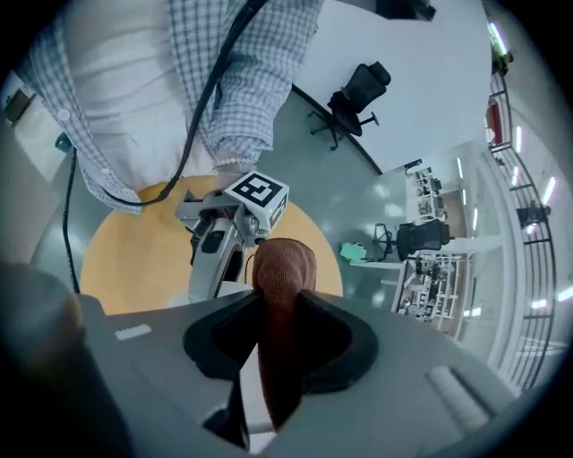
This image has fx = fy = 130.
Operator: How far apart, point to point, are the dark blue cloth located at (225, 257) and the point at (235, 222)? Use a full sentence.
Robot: This image doesn't seem to have a dark blue cloth in it.
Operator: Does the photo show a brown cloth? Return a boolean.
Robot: true
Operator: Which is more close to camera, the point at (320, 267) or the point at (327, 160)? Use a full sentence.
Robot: In the depth comparison of the point at (320, 267) and the point at (327, 160), the closer one is the point at (320, 267).
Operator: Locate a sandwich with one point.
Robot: I can't tell, because I don't see any sandwich.
